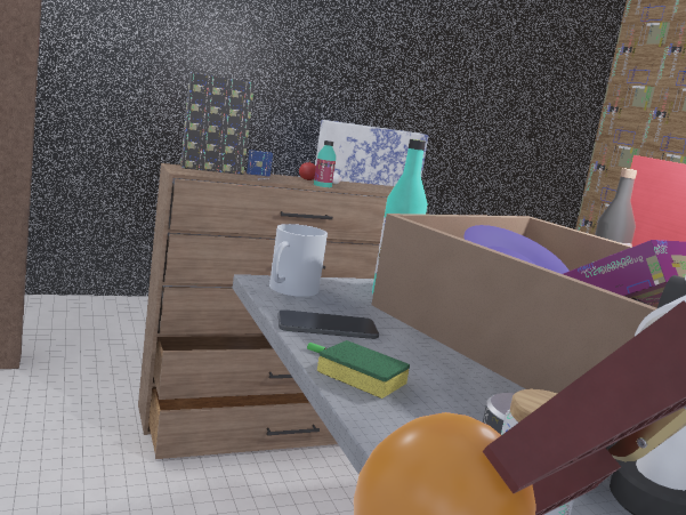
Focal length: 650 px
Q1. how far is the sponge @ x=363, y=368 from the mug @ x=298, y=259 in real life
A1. Best guess: 366 mm.

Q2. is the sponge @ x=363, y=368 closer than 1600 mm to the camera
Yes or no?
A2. Yes

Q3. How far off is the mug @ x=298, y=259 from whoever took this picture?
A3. Maybe 1158 mm.

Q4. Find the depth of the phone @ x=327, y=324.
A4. Approximately 1030 mm.

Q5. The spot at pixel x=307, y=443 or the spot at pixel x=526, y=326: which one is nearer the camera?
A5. The spot at pixel x=526, y=326, by the look of it.

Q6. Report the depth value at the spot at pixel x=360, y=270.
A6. 2188 mm.

